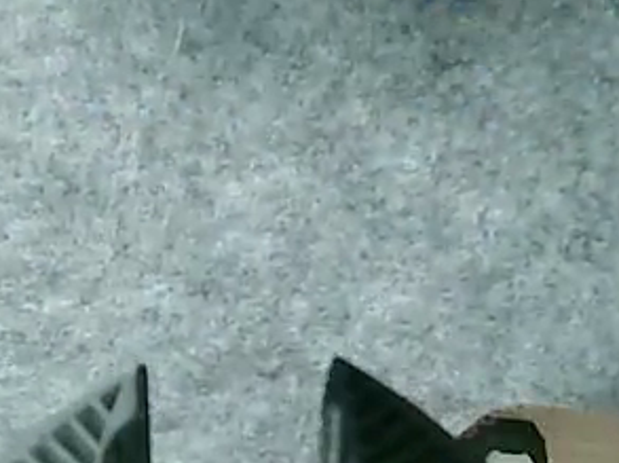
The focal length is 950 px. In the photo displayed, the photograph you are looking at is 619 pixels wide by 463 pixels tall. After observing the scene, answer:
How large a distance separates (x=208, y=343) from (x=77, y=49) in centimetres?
6.7

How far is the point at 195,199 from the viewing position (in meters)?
0.178

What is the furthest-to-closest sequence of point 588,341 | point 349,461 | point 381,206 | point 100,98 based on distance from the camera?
1. point 588,341
2. point 381,206
3. point 100,98
4. point 349,461

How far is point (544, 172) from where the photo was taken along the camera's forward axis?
19.0 centimetres

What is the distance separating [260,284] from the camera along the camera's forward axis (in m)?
0.190

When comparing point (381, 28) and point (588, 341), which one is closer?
point (381, 28)

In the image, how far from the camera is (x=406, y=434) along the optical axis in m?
0.116

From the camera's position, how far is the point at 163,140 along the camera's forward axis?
171 millimetres

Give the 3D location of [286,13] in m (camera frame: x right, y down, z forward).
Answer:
(-0.004, -0.038, 0.165)

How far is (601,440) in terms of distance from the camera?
236 millimetres

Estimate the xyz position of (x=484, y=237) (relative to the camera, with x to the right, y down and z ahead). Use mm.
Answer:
(35, 1, 194)

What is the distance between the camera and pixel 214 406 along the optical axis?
0.203 metres

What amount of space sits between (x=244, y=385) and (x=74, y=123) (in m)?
0.068

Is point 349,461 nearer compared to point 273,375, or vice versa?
point 349,461

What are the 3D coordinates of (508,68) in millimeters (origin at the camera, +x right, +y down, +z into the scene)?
(36, -30, 178)

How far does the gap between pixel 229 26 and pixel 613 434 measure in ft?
0.460

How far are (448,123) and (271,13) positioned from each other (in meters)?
0.040

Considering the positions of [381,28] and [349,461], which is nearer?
[349,461]

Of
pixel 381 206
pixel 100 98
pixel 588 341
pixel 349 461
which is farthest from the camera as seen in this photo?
pixel 588 341

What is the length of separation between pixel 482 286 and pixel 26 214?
93 millimetres

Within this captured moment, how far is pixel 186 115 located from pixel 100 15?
23 millimetres

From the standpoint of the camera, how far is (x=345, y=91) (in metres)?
0.174

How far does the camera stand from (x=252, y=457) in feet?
0.694
